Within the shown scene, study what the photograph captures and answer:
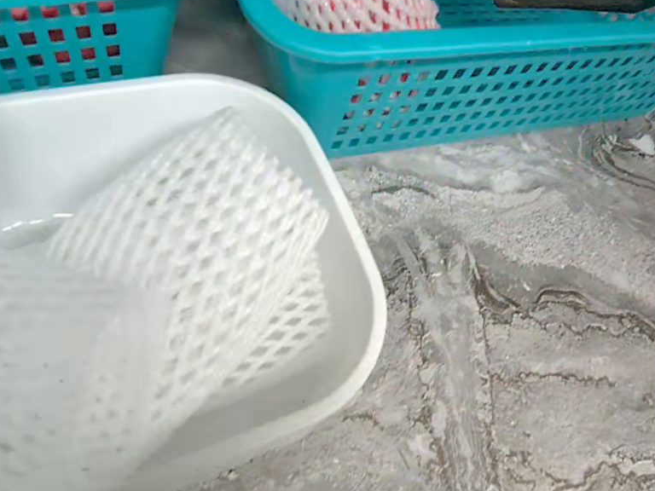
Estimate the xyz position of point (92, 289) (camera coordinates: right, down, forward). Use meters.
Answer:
(-0.083, 0.016, 0.222)

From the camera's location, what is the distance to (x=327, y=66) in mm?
267

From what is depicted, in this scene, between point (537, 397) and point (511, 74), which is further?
point (511, 74)

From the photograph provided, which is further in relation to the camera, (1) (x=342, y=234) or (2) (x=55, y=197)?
(2) (x=55, y=197)

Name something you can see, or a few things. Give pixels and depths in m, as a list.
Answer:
- white tub (359, 286): 0.233 m

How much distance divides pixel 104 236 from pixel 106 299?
0.080 feet

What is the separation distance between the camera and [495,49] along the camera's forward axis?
27.0 cm

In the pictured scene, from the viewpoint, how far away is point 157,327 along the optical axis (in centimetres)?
21.4

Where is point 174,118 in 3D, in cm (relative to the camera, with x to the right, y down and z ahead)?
(-6.6, -5.2, 27.5)

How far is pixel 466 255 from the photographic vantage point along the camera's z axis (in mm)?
327

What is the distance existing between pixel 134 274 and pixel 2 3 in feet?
0.333

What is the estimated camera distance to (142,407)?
0.684 feet

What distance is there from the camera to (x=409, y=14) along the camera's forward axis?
0.316 meters

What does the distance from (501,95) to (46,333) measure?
254 millimetres

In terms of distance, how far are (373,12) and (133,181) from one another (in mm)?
153

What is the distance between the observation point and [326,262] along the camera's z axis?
249mm

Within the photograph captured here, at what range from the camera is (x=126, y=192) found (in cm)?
23.6

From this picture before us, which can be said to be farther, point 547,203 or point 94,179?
point 547,203
